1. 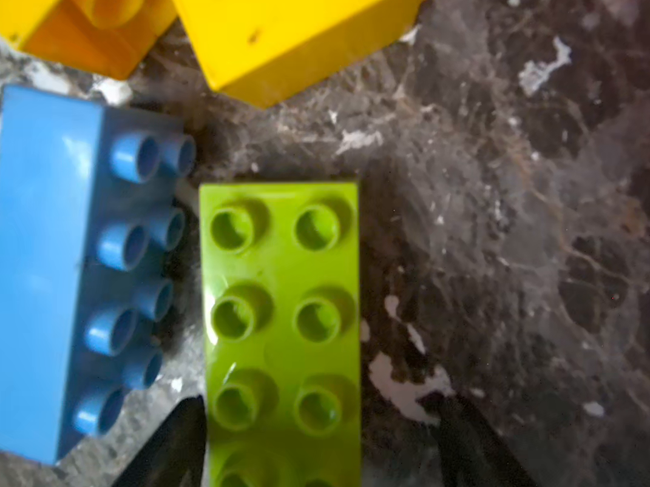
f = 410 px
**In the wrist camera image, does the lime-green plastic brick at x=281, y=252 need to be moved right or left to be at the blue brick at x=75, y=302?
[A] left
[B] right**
A

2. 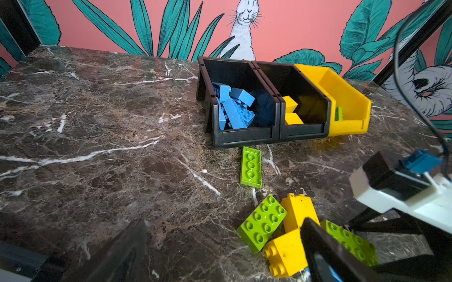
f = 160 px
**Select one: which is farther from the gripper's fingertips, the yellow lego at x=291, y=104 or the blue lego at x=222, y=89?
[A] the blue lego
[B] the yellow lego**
B

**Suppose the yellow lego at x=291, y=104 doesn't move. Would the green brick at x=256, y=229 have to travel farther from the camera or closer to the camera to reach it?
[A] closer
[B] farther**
B

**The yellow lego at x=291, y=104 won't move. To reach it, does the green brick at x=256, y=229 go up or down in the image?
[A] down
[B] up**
B

